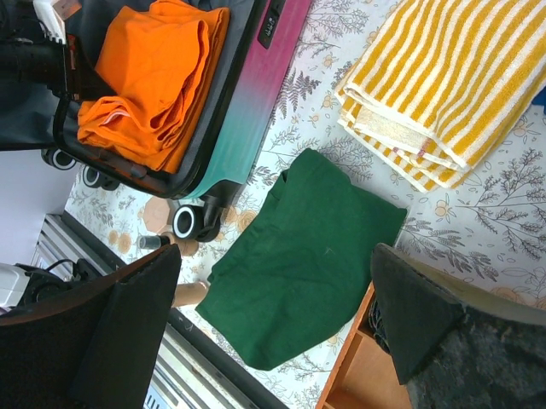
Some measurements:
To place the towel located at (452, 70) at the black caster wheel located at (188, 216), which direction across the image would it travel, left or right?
left
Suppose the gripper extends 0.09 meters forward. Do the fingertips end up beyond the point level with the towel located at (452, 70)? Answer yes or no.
no
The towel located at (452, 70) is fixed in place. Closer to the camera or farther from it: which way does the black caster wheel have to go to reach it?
closer
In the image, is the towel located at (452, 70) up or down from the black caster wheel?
up
